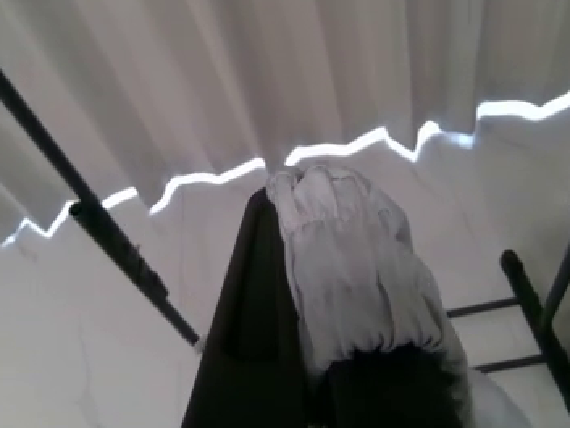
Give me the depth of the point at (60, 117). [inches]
About 54.1 inches from the camera.
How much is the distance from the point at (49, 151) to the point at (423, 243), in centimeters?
roughly 101.5 centimeters
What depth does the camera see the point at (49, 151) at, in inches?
Roughly 25.1 inches from the viewpoint.
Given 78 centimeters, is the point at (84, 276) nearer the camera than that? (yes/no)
no
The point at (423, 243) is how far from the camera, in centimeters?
That's 139.2 centimeters.
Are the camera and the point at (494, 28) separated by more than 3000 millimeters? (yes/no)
no
